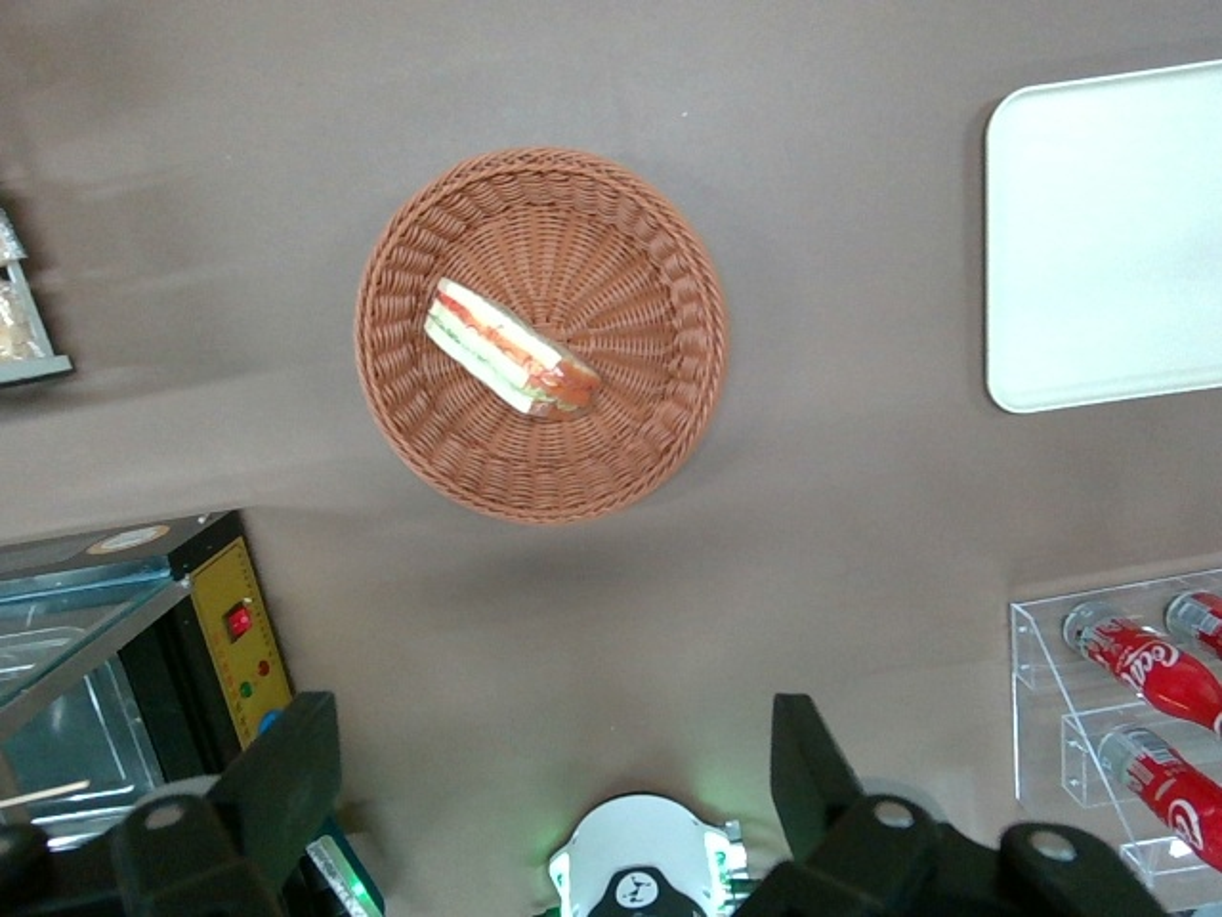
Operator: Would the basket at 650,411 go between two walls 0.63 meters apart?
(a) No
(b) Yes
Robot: (b) Yes
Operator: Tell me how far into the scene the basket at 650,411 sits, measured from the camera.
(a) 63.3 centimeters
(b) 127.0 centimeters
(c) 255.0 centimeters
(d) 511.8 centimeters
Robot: (a) 63.3 centimeters
